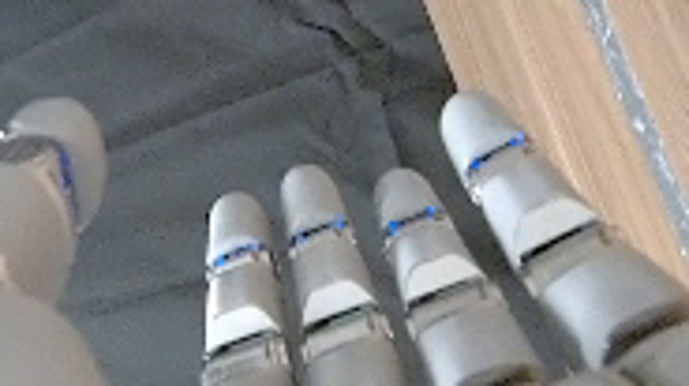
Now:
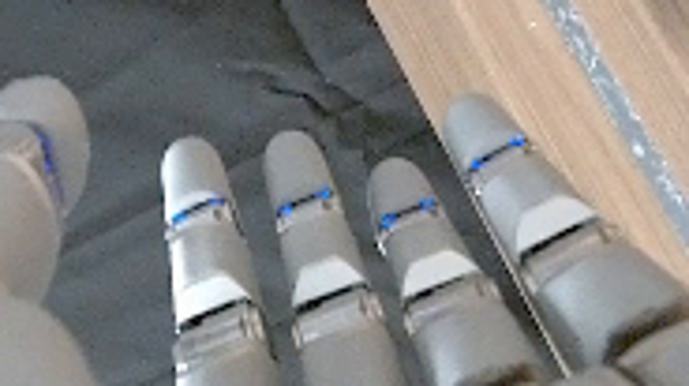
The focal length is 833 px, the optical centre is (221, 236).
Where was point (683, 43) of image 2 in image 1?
[687, 28]
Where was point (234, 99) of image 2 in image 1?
[260, 25]
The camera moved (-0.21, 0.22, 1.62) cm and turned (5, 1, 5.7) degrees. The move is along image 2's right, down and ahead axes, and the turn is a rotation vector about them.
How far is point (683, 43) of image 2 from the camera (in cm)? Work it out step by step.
Match in image 1: (687, 28)
Lens distortion: small, but non-square pixels can throw off triangulation
Depth by eye ≈ 21.8 cm
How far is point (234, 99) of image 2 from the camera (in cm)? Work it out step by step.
Match in image 1: (260, 25)
Lens distortion: small, but non-square pixels can throw off triangulation
Depth by eye ≈ 59.1 cm
